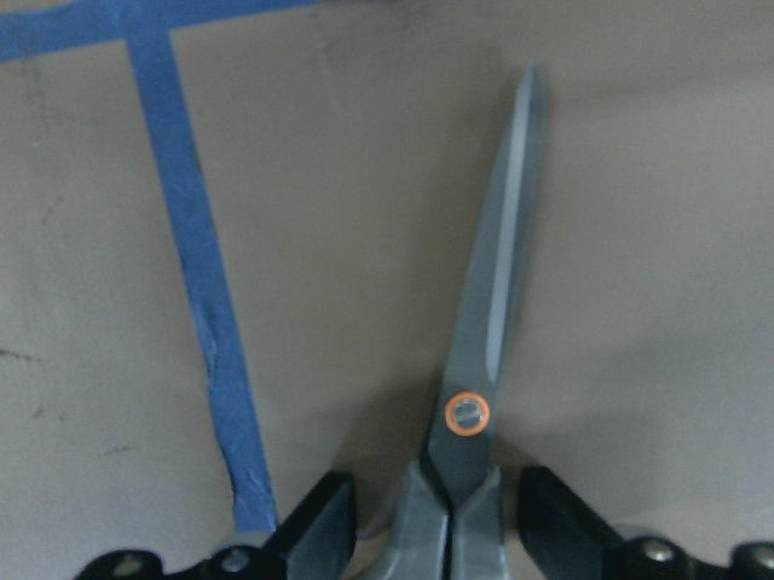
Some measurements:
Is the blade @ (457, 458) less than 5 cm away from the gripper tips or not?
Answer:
yes
